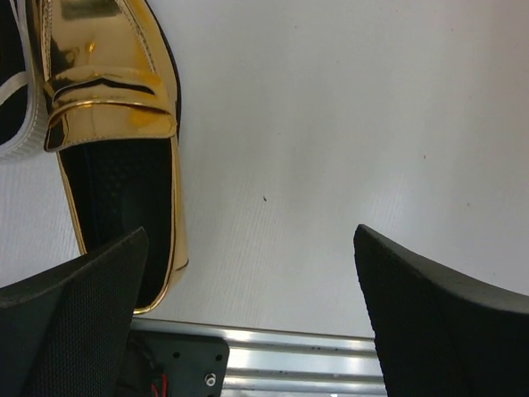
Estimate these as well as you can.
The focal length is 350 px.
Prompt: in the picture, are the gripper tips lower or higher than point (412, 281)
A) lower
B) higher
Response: B

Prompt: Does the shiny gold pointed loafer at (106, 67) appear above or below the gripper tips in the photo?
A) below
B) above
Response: B

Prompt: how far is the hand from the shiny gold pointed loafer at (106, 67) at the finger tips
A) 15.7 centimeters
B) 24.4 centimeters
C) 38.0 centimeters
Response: A

